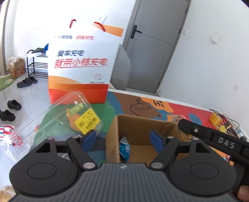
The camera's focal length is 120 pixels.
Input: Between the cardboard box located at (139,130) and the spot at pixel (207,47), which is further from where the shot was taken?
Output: the spot at pixel (207,47)
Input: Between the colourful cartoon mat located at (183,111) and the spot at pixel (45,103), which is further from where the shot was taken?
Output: the spot at pixel (45,103)
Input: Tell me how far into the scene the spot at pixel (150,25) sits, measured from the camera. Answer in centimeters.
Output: roughly 148.0 centimeters
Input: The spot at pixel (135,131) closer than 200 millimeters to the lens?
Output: no
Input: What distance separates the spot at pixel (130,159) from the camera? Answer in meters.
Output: roughly 0.265 meters
